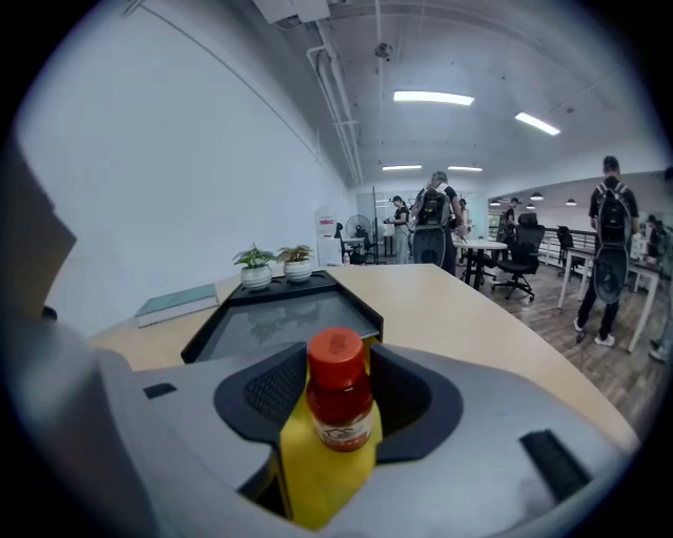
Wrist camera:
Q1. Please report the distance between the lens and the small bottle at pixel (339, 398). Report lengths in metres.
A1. Around 0.088 m

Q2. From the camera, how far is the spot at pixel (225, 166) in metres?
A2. Around 0.726 m

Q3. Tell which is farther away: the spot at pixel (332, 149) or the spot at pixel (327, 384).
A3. The spot at pixel (332, 149)

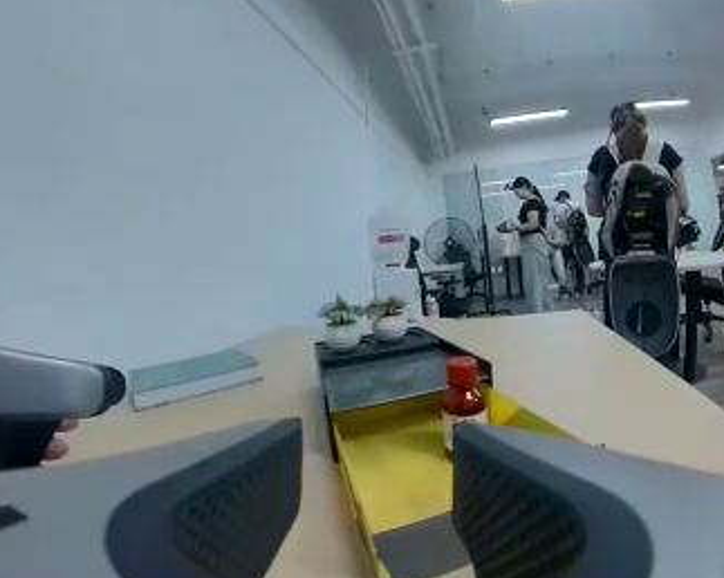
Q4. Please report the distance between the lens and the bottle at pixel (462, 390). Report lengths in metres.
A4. Around 0.321 m

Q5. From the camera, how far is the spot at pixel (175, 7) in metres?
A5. Around 0.804 m

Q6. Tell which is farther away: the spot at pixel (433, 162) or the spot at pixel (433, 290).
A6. The spot at pixel (433, 162)

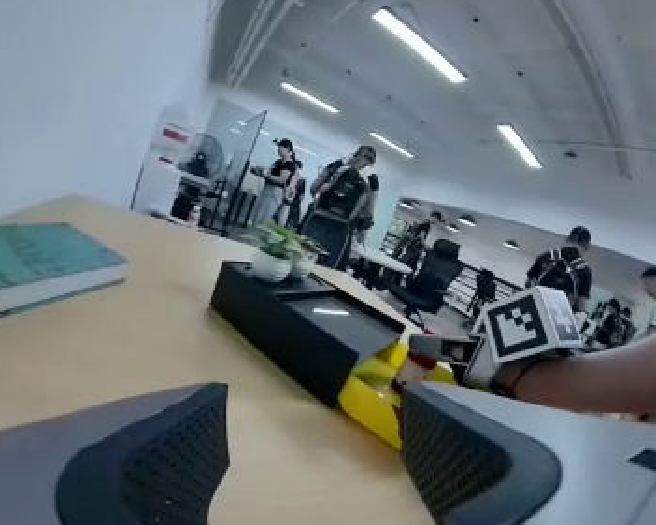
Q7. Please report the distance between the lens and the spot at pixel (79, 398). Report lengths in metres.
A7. Around 0.178 m

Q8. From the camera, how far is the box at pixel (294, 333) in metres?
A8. Around 0.350 m

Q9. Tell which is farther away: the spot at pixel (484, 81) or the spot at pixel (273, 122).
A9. The spot at pixel (273, 122)

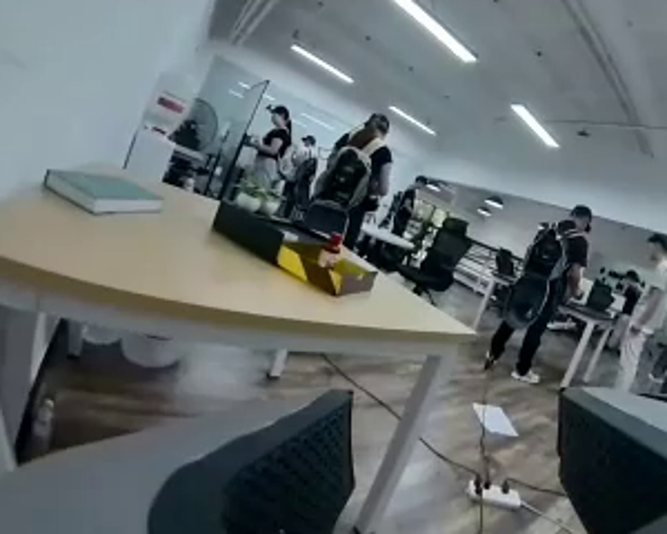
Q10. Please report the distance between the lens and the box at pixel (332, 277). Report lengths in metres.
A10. Around 0.769 m

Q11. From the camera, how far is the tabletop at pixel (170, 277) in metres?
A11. Around 0.572 m

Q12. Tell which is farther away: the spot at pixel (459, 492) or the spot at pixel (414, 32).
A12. The spot at pixel (414, 32)

